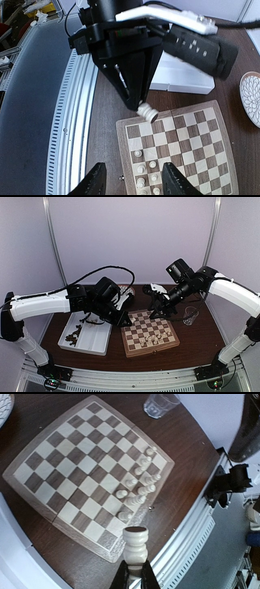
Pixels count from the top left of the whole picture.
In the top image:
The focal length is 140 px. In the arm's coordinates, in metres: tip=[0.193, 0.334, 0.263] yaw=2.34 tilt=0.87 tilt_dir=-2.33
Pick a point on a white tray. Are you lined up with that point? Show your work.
White tray: pixel (183, 79)
Going straight down, the gripper lands at: (139, 162)
Offset right in the image ≈ 0.140 m
Offset up in the image ≈ 0.228 m
Image right, in the arm's axes = (cos(yaw), sin(yaw)) = (cos(2.34), sin(2.34)) = (-0.696, 0.718)
Image up, in the arm's axes = (-sin(yaw), cos(yaw)) = (-0.718, -0.696)
Move = offset right × image right + offset up × image up = 0.140 × (-0.696, 0.718) + 0.228 × (-0.718, -0.696) = (-0.261, -0.058) m
New position = tip + move = (0.193, 0.334) + (-0.261, -0.058) = (-0.068, 0.276) m
Length of the move = √((-0.261)² + (-0.058)²) = 0.267 m
Lined up (within 0.02 m)? 0.267 ≥ 0.02, so no
